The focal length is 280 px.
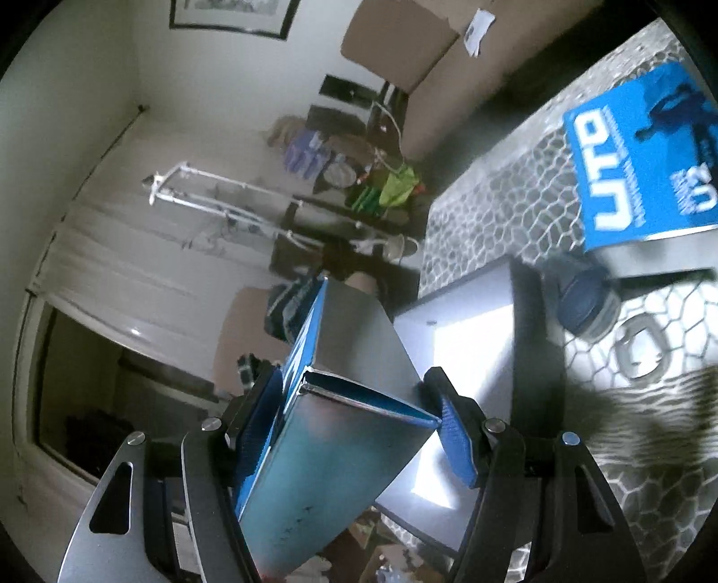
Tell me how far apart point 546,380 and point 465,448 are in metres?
0.234

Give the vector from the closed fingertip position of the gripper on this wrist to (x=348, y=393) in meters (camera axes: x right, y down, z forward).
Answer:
(-0.003, -0.006, -0.046)

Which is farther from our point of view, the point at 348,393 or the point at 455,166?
the point at 455,166

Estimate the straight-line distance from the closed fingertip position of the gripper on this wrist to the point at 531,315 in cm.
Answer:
21.8

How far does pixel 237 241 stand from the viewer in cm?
159.9

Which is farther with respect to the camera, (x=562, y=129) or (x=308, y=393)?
(x=562, y=129)

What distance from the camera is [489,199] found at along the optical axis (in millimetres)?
474

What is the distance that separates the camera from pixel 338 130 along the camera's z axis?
1681 millimetres

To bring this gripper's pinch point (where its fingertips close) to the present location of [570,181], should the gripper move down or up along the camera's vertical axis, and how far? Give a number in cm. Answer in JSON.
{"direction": "up", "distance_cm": 21.0}

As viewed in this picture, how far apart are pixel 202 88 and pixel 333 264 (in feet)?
6.363

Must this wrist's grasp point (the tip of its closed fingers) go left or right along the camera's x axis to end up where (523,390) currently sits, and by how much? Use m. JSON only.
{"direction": "right", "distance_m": 0.155}

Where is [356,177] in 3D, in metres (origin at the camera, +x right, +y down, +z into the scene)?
(0.020, -0.810, 1.751)

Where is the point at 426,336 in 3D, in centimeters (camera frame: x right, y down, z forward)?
(14.1, 7.5, 51.5)

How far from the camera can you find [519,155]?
0.405 metres

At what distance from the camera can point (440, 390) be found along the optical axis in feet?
0.320

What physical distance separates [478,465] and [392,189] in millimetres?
1511

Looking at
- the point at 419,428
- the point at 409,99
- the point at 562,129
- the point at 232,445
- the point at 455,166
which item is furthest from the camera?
the point at 409,99

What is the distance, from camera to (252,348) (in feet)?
4.556

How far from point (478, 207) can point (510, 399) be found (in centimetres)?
42.5

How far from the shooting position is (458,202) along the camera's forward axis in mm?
581

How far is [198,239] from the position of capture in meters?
1.526

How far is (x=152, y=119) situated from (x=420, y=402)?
2.873 meters

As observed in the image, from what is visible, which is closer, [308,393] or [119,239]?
[308,393]

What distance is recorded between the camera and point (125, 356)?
244.7 centimetres

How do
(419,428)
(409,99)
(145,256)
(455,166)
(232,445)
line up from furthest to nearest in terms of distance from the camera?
(145,256), (409,99), (455,166), (419,428), (232,445)

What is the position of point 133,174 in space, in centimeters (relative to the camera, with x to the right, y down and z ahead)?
(-165.0, -92.4, 142.3)

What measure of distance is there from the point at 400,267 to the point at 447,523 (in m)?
1.041
